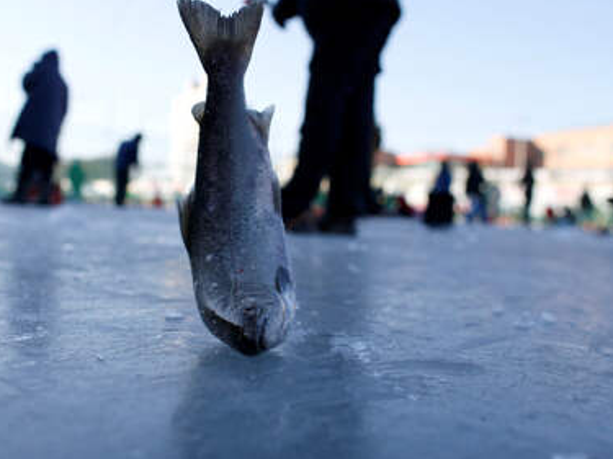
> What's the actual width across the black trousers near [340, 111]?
Approximately 0.33 m.
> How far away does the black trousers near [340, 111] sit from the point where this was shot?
Approximately 3.65 m.
